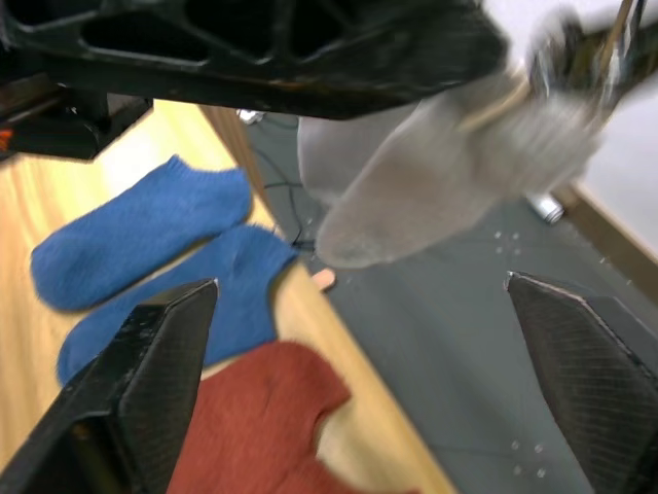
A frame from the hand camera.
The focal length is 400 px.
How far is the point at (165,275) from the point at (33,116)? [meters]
~0.238 m.
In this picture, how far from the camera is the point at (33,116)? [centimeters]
~7.7 cm.
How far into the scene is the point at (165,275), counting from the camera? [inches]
~11.9 in.
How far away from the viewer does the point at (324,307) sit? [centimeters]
~28.5 cm.
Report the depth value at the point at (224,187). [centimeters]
~33.2 cm.
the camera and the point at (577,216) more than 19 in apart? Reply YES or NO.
YES.
